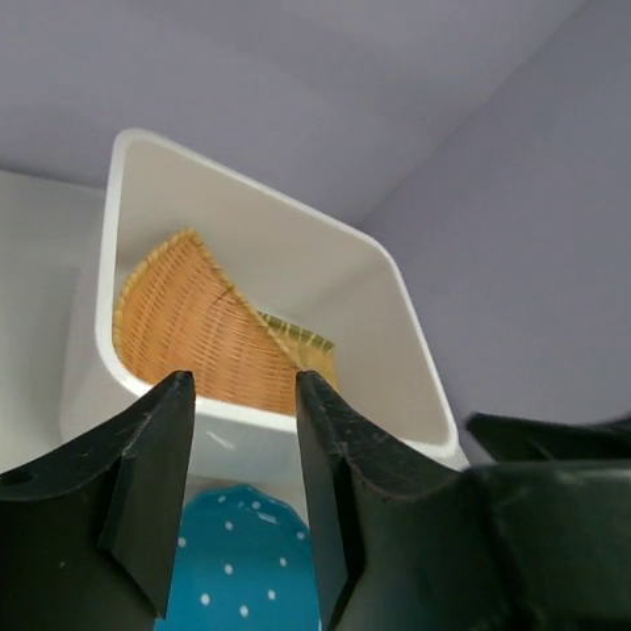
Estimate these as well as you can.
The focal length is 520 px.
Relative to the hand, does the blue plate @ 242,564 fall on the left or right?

left

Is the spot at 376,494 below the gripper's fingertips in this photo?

yes

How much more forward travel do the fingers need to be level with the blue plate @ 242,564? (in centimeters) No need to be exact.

4 cm

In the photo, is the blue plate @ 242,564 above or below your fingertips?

below

